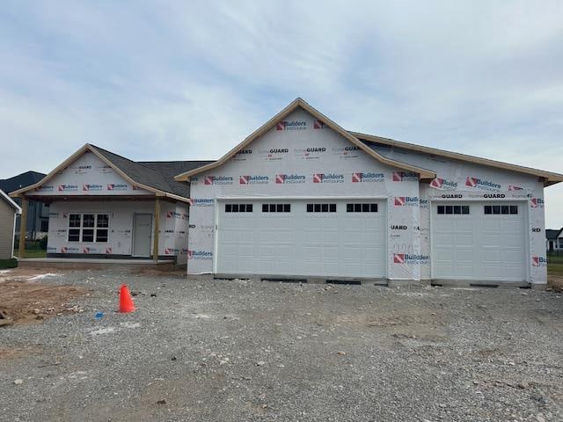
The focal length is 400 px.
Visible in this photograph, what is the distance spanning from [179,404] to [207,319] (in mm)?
3667

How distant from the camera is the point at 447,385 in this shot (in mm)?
4488

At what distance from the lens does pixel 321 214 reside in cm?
1285

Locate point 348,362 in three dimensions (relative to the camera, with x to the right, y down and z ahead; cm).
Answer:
(88, 199, 525)

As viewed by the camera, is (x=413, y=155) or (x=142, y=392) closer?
(x=142, y=392)

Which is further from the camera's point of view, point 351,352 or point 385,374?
point 351,352

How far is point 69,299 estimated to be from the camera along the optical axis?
371 inches

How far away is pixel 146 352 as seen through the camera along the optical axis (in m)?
5.59

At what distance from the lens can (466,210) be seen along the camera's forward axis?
12680mm

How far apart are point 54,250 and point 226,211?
1101 cm

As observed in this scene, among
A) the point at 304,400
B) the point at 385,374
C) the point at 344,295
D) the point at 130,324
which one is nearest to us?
the point at 304,400

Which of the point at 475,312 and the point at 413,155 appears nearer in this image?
the point at 475,312

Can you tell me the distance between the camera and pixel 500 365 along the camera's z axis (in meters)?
5.18

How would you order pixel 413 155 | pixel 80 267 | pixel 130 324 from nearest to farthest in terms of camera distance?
pixel 130 324
pixel 413 155
pixel 80 267

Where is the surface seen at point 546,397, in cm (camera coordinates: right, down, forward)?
(274, 193, 414)

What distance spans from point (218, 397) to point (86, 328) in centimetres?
385

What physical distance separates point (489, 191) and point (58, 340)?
12103mm

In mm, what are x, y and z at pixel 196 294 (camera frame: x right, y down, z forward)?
(-2239, 2193, 10570)

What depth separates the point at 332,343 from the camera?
617 cm

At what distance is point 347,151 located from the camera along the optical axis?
12.8m

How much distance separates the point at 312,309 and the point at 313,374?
3.91 m

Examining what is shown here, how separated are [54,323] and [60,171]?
12835mm

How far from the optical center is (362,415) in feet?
12.3
